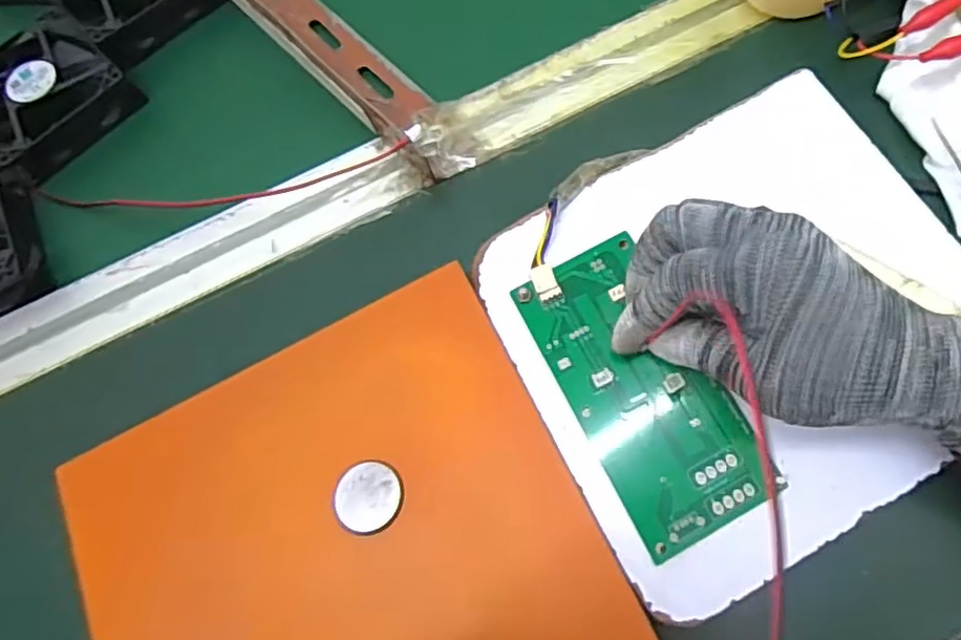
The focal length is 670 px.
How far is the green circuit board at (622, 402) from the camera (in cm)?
30.2
